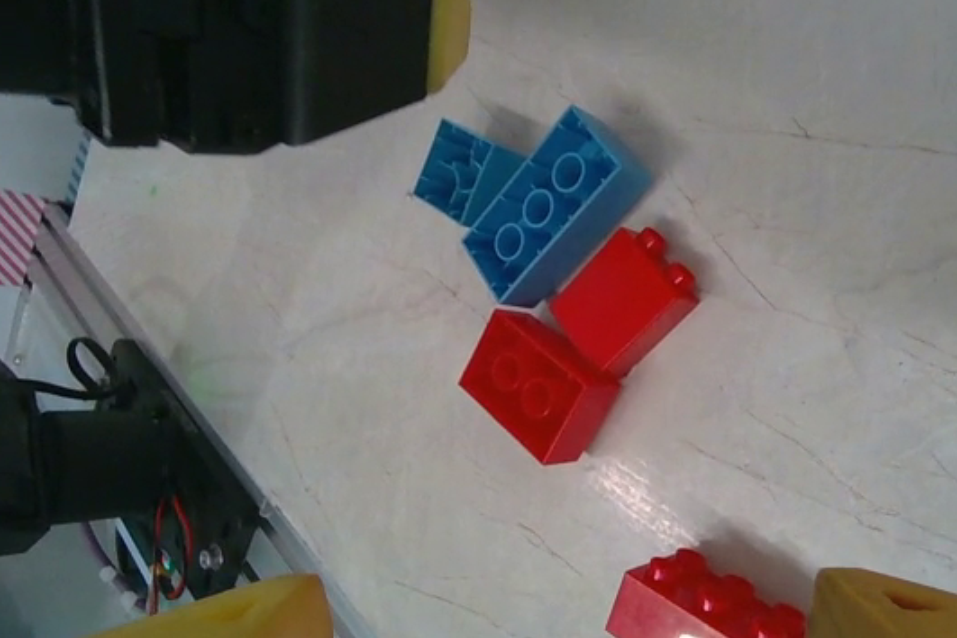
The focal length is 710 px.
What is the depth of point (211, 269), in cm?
41.7
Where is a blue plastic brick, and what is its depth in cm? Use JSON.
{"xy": [566, 199], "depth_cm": 23.7}
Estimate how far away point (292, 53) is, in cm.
15.4
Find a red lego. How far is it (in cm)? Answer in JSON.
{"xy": [701, 626], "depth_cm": 18.4}
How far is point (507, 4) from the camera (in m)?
0.28
